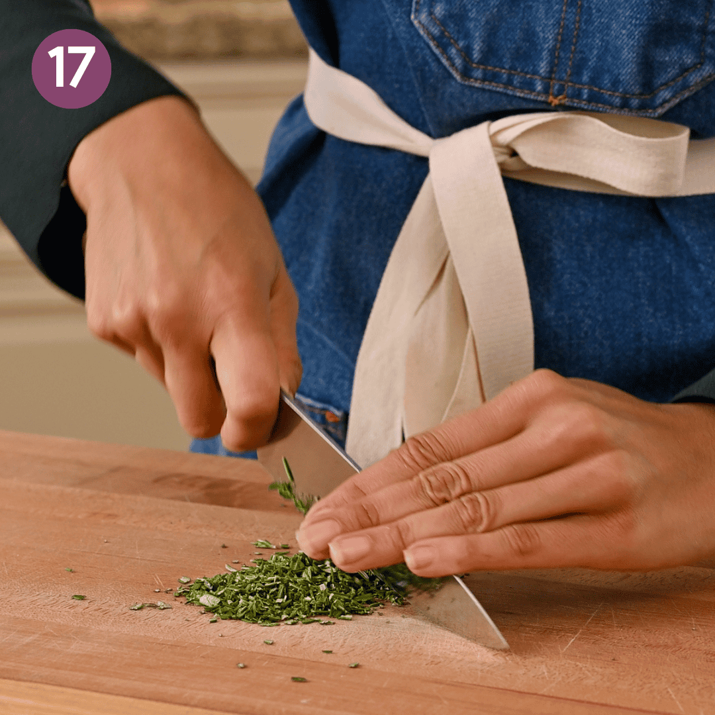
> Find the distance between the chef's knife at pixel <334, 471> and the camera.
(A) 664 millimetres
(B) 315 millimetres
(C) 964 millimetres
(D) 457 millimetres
(A)
